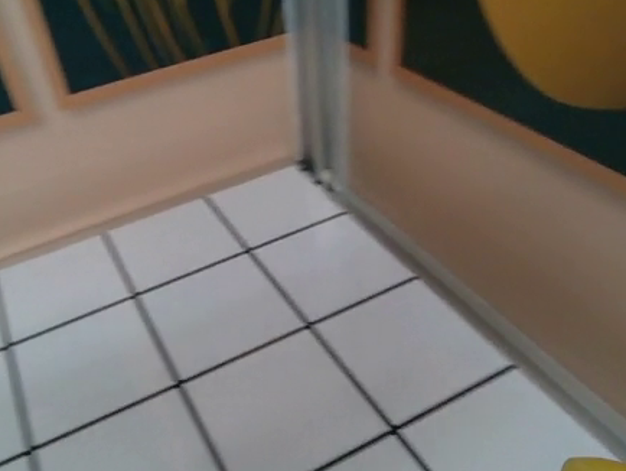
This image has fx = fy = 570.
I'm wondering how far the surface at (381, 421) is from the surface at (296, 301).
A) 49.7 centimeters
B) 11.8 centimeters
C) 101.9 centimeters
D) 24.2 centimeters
B
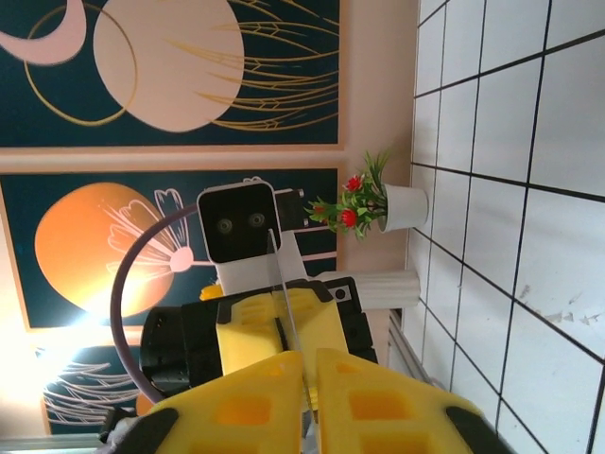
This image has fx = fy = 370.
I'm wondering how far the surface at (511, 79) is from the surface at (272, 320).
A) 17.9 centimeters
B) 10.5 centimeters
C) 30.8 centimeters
C
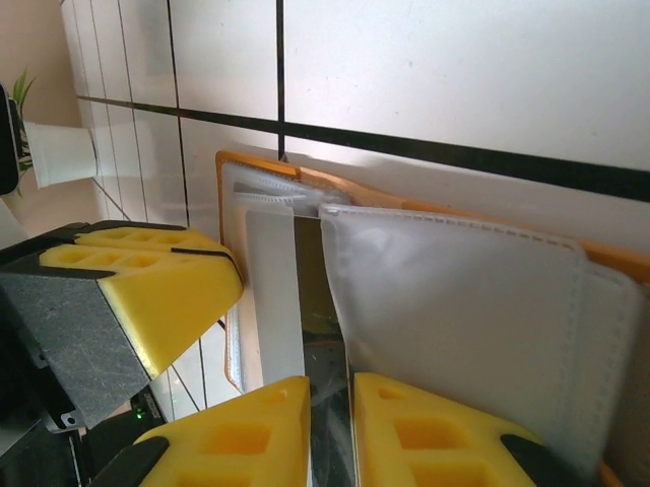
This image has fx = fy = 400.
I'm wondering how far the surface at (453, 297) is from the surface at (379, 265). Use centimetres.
1.7 centimeters
